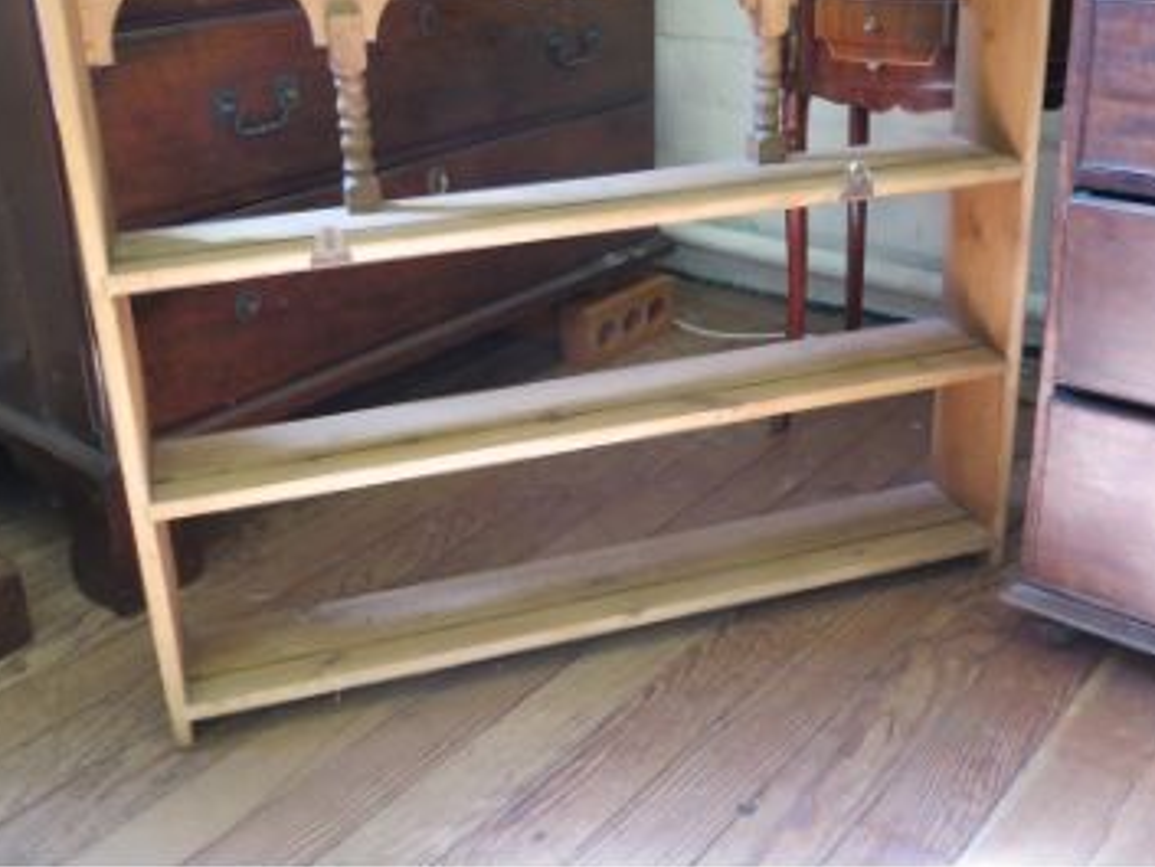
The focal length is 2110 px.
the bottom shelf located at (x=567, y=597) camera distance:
2.7 metres
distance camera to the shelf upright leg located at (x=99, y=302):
2.3 metres
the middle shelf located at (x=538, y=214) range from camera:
2.4 metres
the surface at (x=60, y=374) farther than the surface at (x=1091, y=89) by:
0.4 metres
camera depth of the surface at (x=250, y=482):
2.4 metres
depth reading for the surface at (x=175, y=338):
2.7 metres
